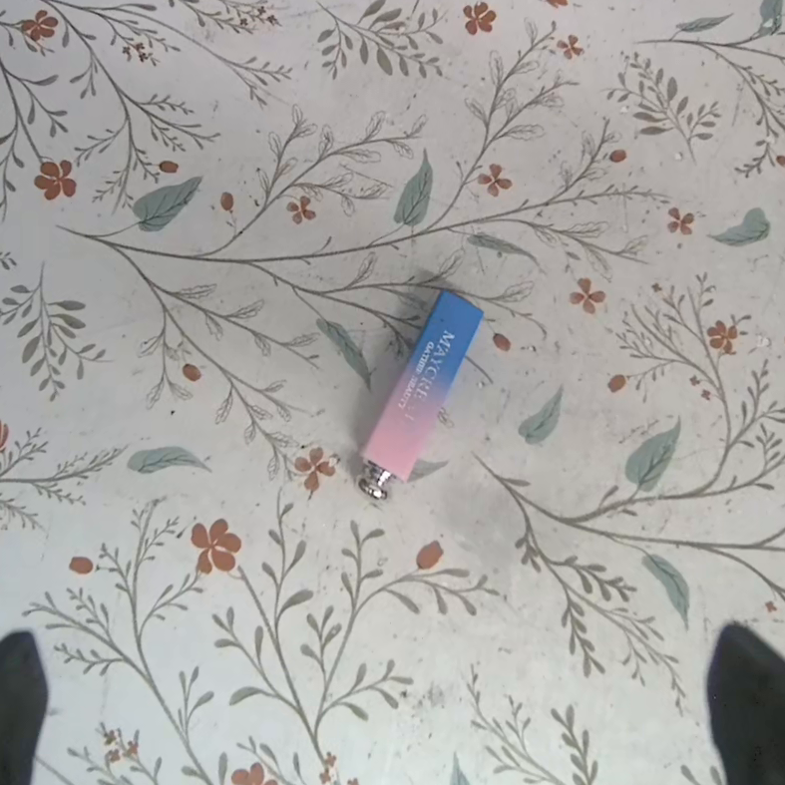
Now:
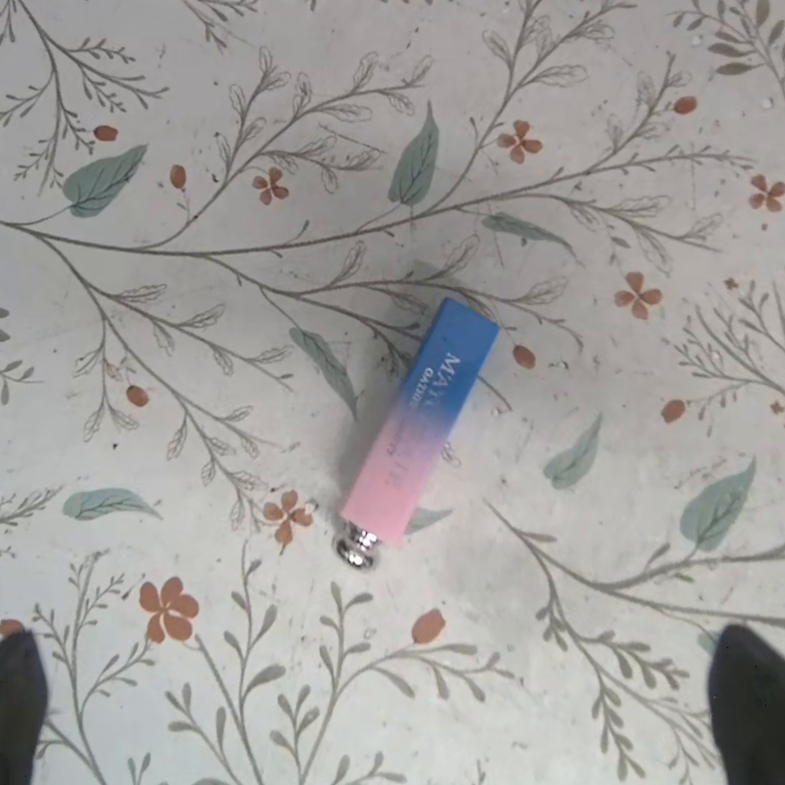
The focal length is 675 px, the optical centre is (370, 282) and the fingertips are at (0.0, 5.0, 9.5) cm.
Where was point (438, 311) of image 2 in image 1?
[434, 305]
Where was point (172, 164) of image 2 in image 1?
[222, 191]
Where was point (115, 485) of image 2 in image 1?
[172, 444]
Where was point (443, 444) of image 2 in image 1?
[439, 409]
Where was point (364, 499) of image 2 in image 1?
[377, 453]
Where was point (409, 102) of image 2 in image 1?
[409, 149]
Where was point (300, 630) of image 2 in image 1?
[325, 560]
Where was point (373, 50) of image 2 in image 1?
[381, 110]
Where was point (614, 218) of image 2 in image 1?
[568, 238]
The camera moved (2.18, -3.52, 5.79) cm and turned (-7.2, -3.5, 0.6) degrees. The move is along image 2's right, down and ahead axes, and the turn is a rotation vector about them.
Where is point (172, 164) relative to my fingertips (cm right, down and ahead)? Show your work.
Match in image 1: (222, 191)
Lens distortion: small
Without the rotation = (222, 191) rotated by (7.2, 3.5, -0.6) degrees = (260, 106)
Shift in x = 260 - 172 = 88 px
Pixels from centre = 260 - 370 = -110 px
Depth = (focal length * move right - pixels from centre * move ahead) / shift = (675 * 2.18 - (-110) * 5.79) / 88 = (1471.5 - (-636.9)) / 88 = 2108.4 / 88 = 24.0 cm
Right of the camera ≈ -7.1 cm
Down from the camera ≈ -3.9 cm
Offset = (right, down, depth) - fingertips = (-7.1, -3.9, 24.0) - (0.0, 5.0, 9.5) = (-7.1, -8.9, 14.5) cm
Between the fingers? no
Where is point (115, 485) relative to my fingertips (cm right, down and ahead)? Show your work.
Match in image 1: (172, 444)
Lens distortion: small
Without the rotation = (172, 444) rotated by (7.2, 3.5, -0.6) degrees = (221, 356)
Shift in y = 356 - 485 = -129 px
Pixels from centre = 356 - 282 = 74 px
Depth = (focal length * move down - pixels from centre * move ahead) / shift = (675 * (-3.52) - 74 * 5.79) / (-129) = (-2376 - 428.46) / (-129) = -2804.46 / (-129) = 21.7 cm
Right of the camera ≈ -8.3 cm
Down from the camera ≈ 6.2 cm
Offset = (right, down, depth) - fingertips = (-8.3, 6.2, 21.7) - (0.0, 5.0, 9.5) = (-8.3, 1.2, 12.2) cm
Between the fingers? no
